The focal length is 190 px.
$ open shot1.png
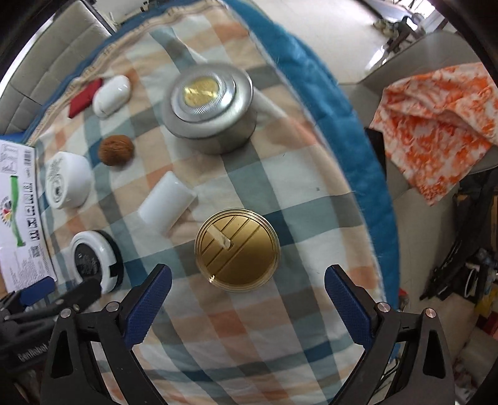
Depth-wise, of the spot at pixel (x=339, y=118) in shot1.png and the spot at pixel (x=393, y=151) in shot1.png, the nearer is the spot at pixel (x=339, y=118) in shot1.png.
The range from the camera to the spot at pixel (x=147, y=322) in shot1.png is 2.9 inches.
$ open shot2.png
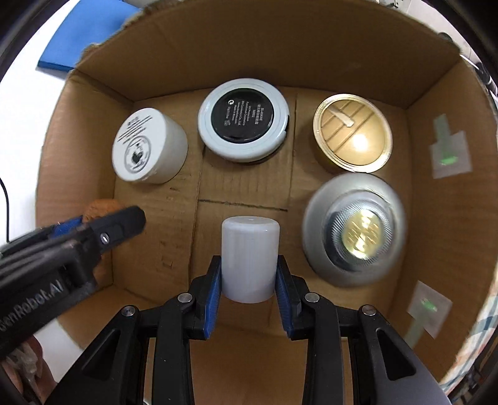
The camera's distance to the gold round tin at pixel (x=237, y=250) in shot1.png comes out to 5.3 inches.
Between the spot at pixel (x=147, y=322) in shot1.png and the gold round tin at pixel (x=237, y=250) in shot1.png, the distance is 3.1 inches.
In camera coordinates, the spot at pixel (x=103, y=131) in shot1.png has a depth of 6.2 inches.
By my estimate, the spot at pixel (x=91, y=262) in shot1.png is 5.7 inches from the camera.
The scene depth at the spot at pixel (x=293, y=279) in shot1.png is 5.9 inches.
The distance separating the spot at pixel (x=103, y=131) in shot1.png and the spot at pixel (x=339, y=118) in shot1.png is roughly 9.7 inches.
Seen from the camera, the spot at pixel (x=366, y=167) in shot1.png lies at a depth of 5.7 inches.
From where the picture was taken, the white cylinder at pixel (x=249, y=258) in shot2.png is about 3.8 inches away.
